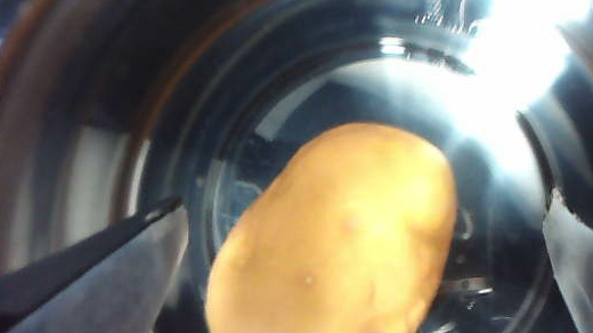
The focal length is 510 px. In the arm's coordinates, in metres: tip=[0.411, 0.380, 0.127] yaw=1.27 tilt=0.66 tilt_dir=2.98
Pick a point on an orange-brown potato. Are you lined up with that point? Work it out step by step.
Orange-brown potato: pixel (347, 225)
Where the gripper would land, going straight down: (366, 209)
Gap right in the picture ≈ -0.005 m
Gap up in the picture ≈ -0.005 m
Picture right, in the arm's axes = (cos(yaw), sin(yaw)) = (cos(1.27), sin(1.27)) = (0.296, 0.955)
Picture up, in the arm's axes = (-sin(yaw), cos(yaw)) = (-0.955, 0.296)
Move = gap right × picture right + gap up × picture up = -0.005 × (0.296, 0.955) + (-0.005) × (-0.955, 0.296) = (0.003, -0.006) m
Goal = tip + move = (0.411, 0.380) + (0.003, -0.006) = (0.414, 0.374) m
Length of the move = √(0.003² + (-0.006)²) = 0.007 m
Lined up (within 0.02 m)? 0.007 < 0.02, so yes
